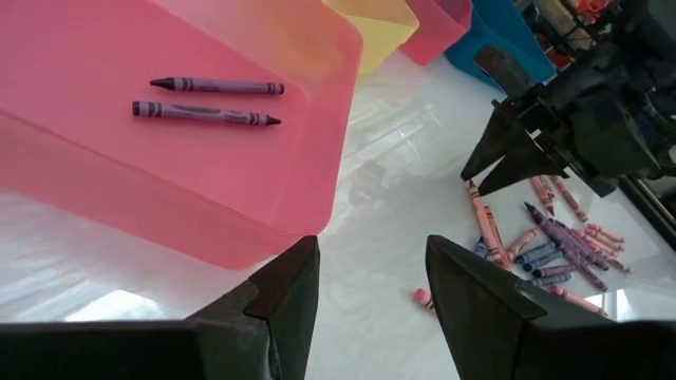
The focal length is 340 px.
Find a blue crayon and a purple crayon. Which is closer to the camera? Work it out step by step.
Blue crayon: pixel (543, 249), depth ≈ 37.9 cm
Purple crayon: pixel (146, 109), depth ≈ 19.5 cm
Depths: 19.5 < 37.9
Answer: purple crayon
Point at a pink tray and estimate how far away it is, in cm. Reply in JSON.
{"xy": [217, 190], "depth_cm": 20.2}
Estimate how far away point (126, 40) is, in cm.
21.9
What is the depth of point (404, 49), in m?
0.448
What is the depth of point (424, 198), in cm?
31.3
